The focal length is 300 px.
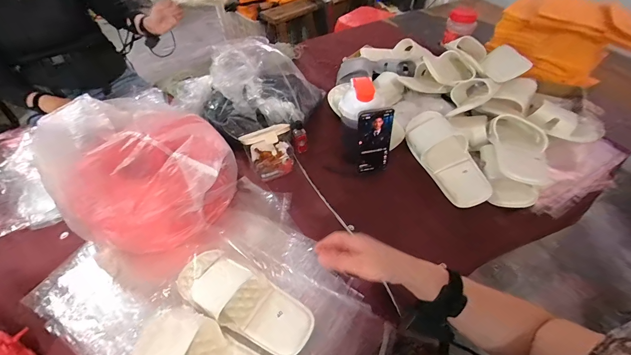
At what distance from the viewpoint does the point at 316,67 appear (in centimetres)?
102.7

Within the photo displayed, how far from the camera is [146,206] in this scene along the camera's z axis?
0.497 metres

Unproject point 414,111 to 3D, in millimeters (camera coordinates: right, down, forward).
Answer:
(271, -181, 817)

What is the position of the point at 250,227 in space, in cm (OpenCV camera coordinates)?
(-13.3, 10.3, 61.4)

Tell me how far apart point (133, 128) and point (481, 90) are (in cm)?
99.0

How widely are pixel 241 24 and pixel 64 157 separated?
2372mm

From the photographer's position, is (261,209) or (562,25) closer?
(261,209)

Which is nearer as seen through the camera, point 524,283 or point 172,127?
point 172,127

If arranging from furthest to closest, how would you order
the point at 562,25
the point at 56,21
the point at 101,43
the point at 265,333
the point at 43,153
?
the point at 101,43, the point at 56,21, the point at 562,25, the point at 43,153, the point at 265,333

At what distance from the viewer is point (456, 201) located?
650 millimetres

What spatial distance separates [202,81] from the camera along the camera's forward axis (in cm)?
78.5

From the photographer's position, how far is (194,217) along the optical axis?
0.552 metres

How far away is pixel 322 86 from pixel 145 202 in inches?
26.94

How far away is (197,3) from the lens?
101.1cm

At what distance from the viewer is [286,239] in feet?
1.903

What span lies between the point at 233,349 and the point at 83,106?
1.673 feet

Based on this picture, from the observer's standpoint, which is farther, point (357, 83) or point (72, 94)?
point (72, 94)

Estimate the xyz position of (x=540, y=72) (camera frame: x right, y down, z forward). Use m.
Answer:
(0.727, -0.339, 0.957)

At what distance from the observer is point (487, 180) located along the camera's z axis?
0.656 m

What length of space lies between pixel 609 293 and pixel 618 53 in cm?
94.8

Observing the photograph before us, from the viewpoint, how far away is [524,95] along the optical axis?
2.635 ft

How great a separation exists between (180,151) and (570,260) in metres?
1.892

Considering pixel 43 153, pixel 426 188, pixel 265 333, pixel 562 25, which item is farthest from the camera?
pixel 562 25
